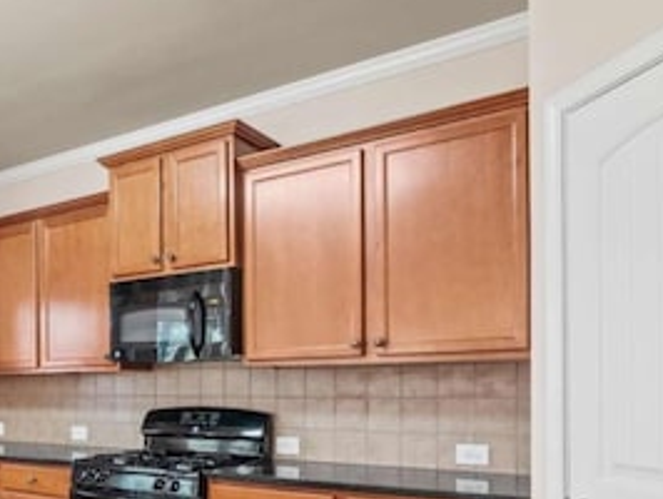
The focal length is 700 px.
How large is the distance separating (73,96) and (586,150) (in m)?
2.44

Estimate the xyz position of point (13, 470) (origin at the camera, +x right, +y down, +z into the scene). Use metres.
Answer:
(-1.73, 1.19, 3.41)

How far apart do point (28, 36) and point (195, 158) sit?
917 millimetres

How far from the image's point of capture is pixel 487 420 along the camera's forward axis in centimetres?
304

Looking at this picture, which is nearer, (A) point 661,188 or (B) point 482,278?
(A) point 661,188

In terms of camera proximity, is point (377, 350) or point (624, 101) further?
point (377, 350)

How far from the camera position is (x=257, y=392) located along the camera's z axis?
348 cm

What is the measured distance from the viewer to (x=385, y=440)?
319cm

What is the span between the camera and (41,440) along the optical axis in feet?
13.7

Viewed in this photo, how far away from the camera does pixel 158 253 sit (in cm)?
344

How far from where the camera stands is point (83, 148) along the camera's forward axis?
4.34 meters

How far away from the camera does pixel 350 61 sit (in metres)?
3.54

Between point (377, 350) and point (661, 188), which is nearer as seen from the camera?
point (661, 188)

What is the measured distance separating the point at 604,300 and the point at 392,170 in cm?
113

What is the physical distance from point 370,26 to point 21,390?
3047mm

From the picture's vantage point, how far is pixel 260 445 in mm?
3361

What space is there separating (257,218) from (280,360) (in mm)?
659

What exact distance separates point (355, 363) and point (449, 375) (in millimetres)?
419

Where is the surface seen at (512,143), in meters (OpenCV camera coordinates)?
(0.60, -0.34, 2.87)

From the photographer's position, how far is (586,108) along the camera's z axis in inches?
90.2

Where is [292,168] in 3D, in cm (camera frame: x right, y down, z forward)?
(-20, -34, 324)
